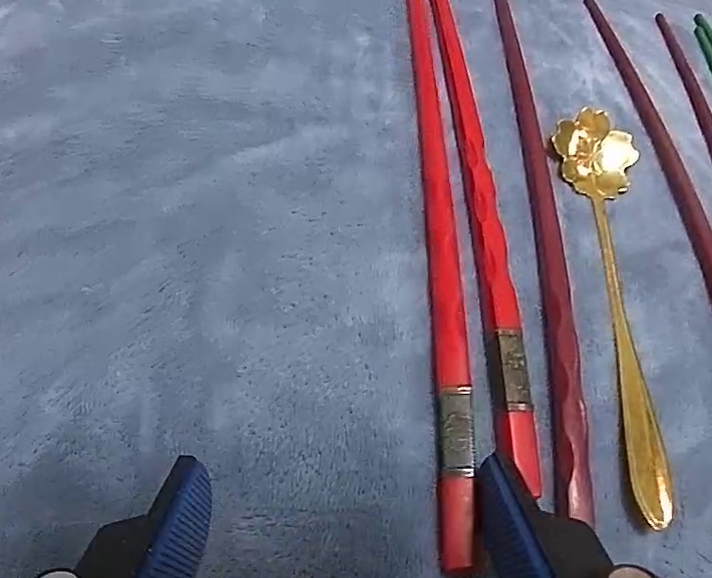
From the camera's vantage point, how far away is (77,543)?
0.356 feet

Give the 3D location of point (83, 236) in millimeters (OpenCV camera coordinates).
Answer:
(-68, -13, 144)

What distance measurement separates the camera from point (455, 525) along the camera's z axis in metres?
0.118

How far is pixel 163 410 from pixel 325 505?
40mm

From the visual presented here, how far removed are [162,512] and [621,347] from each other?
0.114 metres

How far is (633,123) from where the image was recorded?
19.0 cm

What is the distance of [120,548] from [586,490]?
96 mm

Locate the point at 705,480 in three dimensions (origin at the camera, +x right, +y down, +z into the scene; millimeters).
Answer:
(87, 47, 129)

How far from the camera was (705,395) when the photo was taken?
14.1cm

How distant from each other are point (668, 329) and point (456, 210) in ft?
0.216

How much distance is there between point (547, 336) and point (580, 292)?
0.018 m

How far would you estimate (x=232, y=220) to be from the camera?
0.151m

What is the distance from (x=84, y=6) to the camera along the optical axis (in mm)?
192

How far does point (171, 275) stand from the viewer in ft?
0.464

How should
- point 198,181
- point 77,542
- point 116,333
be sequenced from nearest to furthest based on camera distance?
1. point 77,542
2. point 116,333
3. point 198,181

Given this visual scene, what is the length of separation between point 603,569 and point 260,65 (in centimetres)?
16.5

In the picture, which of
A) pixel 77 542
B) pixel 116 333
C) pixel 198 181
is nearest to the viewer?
pixel 77 542

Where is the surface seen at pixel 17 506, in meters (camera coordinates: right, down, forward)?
(-0.071, 0.046, 0.110)

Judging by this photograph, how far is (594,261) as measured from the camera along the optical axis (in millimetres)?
158

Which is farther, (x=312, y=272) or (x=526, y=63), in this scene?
(x=526, y=63)

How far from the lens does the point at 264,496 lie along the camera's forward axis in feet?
0.391

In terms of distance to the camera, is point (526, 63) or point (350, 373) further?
point (526, 63)

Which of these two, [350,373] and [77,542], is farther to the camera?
[350,373]
